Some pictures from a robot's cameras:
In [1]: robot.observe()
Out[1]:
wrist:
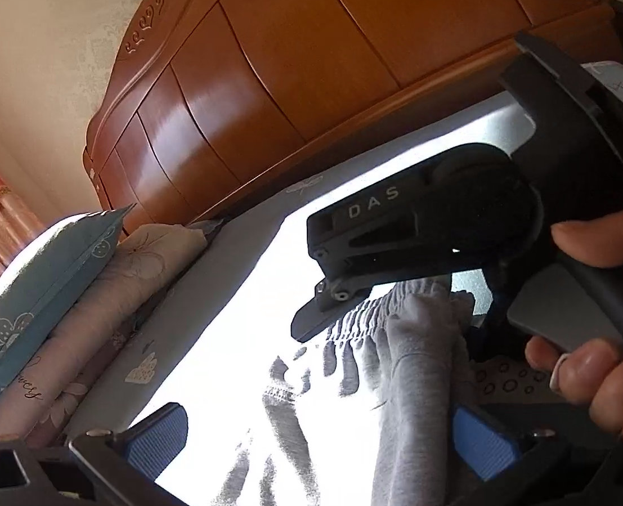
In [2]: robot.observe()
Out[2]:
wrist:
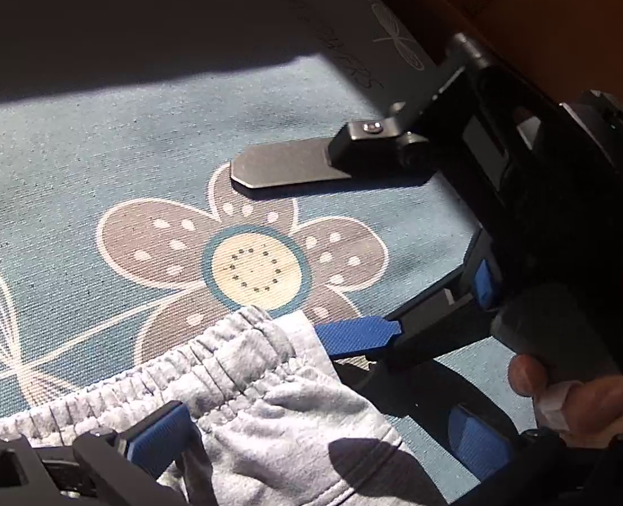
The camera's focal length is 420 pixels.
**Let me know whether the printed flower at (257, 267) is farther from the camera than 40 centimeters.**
No

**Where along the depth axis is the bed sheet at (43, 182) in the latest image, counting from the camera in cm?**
Approximately 19.7 centimeters.

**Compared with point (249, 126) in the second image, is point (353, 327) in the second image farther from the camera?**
No

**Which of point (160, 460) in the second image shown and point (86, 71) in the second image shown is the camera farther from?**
Point (86, 71) in the second image shown sits farther back.

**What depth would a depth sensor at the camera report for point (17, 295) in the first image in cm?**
Maybe 80.0 centimeters.

